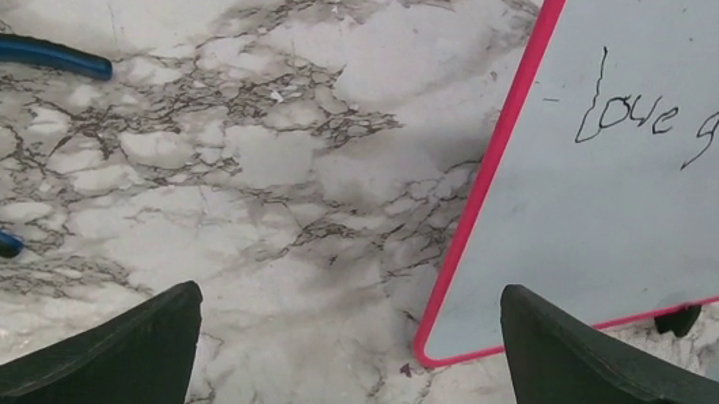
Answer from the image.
Would moving the gripper 15 cm in its pointing direction leave it still before the whiteboard seen at (639,192)?
A. No
B. Yes
A. No
For alignment with the whiteboard seen at (639,192), would you move the gripper left or right?
A. left
B. right
B. right
